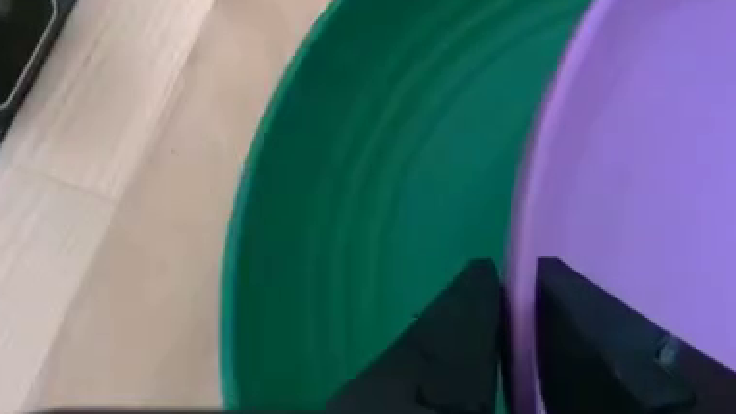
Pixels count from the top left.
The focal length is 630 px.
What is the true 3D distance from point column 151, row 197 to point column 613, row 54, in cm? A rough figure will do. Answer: 15 centimetres
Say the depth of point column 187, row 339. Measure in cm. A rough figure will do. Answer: 20 centimetres
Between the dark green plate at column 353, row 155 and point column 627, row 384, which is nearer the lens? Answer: Point column 627, row 384
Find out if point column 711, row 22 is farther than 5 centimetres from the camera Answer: Yes
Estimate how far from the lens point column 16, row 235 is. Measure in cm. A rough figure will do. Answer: 21 centimetres
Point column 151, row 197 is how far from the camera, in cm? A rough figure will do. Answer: 21 centimetres
